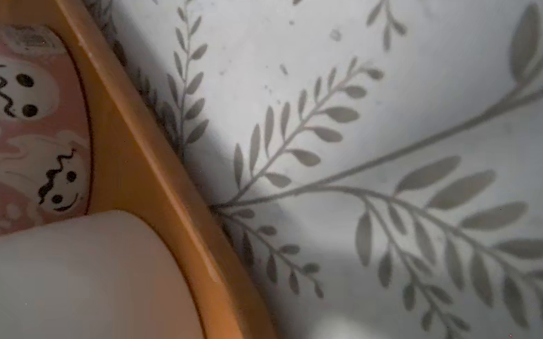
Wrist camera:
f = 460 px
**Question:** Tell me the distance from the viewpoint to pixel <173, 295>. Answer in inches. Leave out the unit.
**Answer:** 5.1

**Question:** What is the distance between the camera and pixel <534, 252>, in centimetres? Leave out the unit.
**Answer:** 7.3

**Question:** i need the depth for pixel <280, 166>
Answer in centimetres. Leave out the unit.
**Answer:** 10.7

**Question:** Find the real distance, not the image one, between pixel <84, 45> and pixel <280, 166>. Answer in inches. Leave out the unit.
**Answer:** 3.1

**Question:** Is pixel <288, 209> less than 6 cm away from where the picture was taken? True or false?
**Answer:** False

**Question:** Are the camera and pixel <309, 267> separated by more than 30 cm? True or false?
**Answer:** False

